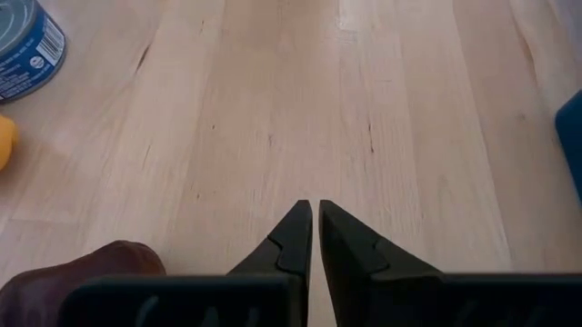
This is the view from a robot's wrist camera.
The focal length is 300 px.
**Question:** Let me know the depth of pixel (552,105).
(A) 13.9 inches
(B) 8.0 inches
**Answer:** B

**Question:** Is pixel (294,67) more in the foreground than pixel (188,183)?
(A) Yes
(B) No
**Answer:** B

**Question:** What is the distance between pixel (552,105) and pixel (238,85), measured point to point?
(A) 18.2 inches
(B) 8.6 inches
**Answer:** B

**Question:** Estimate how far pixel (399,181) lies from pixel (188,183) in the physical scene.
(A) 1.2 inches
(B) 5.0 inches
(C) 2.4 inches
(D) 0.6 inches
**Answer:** B

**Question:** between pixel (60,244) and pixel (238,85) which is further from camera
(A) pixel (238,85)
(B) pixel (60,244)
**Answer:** A

